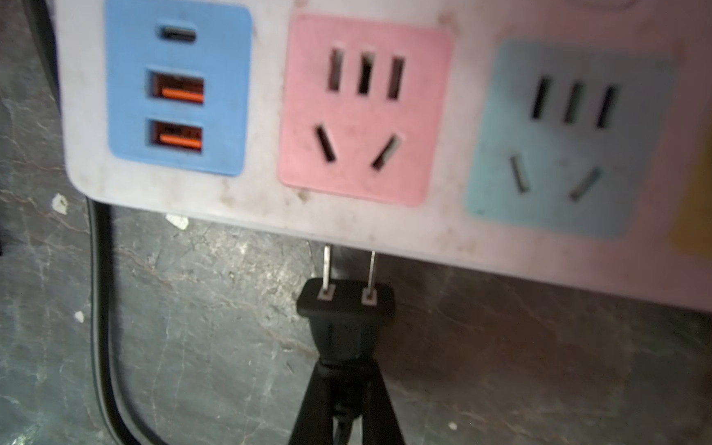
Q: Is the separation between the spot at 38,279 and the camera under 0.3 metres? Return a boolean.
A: true
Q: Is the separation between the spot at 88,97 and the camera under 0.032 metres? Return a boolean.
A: false
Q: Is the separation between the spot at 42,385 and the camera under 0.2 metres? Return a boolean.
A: true
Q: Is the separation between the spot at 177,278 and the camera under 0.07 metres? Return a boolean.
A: false
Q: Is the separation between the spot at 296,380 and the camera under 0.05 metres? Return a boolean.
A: false
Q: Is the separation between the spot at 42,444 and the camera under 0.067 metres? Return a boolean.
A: false
